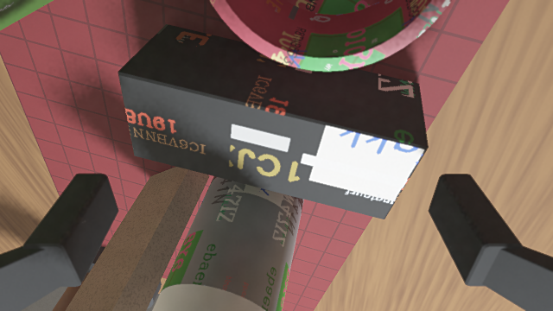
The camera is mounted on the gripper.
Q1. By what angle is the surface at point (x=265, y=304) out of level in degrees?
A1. 89

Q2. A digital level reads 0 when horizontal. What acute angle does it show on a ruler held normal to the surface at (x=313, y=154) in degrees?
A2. 90

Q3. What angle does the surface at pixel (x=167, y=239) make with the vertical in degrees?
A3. 0

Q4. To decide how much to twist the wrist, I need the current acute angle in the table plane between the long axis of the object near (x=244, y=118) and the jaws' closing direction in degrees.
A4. 8

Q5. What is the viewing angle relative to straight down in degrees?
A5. 45

